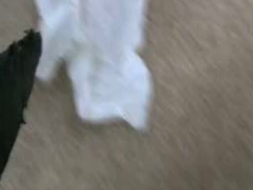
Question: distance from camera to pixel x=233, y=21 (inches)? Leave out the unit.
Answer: 6.4

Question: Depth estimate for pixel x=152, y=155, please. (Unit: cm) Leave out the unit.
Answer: 16.2

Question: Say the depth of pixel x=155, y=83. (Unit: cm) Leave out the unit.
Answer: 16.7

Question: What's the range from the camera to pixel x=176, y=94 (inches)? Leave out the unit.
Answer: 6.5

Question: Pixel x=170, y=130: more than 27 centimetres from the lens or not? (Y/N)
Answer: N

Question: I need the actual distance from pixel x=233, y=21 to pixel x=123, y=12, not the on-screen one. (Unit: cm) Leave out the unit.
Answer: 6.2

